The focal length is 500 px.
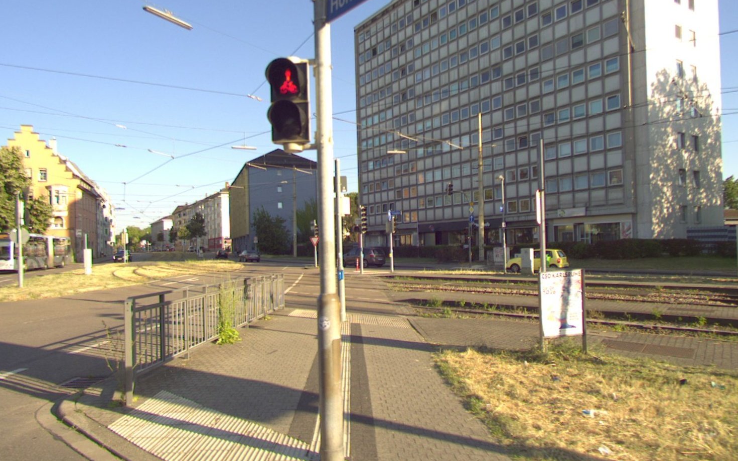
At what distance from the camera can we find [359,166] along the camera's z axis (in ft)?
229

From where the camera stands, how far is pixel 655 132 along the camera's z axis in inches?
1561

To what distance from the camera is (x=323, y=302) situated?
585 inches

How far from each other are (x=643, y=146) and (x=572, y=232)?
913 cm

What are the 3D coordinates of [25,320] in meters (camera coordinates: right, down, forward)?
(-7.79, 1.99, 11.14)

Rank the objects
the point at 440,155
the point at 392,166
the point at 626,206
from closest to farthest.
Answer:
the point at 626,206, the point at 440,155, the point at 392,166

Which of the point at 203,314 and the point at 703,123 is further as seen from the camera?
the point at 703,123

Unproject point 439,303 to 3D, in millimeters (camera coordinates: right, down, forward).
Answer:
(1940, 1976, 13944)

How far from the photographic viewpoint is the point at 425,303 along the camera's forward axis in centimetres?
1425

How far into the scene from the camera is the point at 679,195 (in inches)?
1633

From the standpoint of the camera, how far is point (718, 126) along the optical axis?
4637 cm

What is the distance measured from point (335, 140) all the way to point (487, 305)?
10659 mm

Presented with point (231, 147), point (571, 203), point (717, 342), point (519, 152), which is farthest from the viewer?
point (519, 152)

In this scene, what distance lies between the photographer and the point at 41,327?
9.78m

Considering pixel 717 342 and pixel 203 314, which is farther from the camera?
pixel 203 314

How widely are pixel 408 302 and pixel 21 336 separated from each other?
942 cm

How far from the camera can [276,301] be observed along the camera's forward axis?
12224mm

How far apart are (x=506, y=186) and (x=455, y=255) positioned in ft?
32.8

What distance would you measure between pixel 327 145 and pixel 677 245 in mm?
35652

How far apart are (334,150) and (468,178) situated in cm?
5117

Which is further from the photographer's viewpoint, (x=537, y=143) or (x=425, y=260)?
(x=425, y=260)

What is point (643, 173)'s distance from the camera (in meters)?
39.2

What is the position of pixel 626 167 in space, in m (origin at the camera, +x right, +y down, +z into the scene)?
(19.97, -4.76, 39.64)
